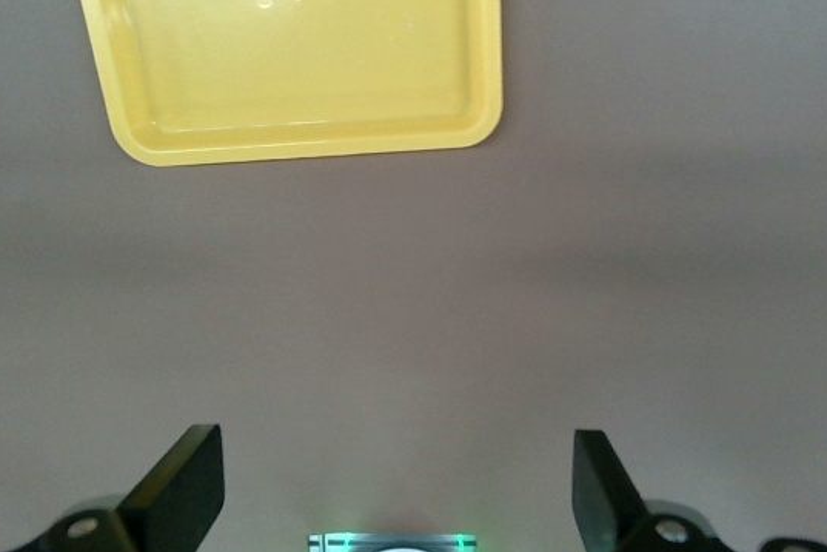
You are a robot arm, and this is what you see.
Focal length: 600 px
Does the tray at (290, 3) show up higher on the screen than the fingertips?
Yes.
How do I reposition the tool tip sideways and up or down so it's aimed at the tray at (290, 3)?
About 0.115m to the left and 0.205m up.
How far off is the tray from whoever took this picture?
0.505m, roughly.
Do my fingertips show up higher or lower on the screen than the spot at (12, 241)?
The fingertips are lower in the frame.
